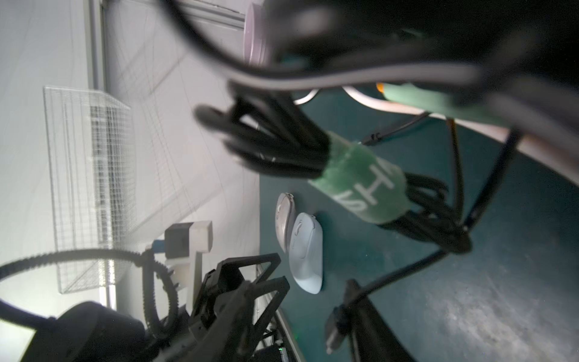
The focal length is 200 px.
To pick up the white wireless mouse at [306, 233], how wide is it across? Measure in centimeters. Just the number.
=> 4.7
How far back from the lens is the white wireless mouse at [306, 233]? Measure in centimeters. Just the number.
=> 27.0
